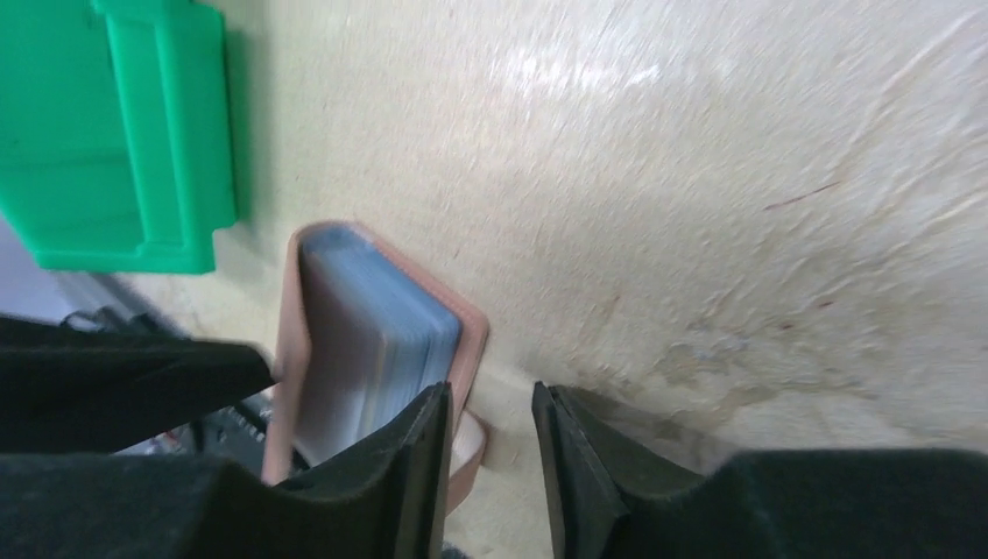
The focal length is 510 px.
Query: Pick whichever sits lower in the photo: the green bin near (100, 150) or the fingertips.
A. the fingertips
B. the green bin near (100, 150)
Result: A.
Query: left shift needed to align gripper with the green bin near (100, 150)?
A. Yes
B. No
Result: A.
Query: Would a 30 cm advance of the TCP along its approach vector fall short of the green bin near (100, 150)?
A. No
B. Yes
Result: A.
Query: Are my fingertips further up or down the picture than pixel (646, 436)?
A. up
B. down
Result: A.
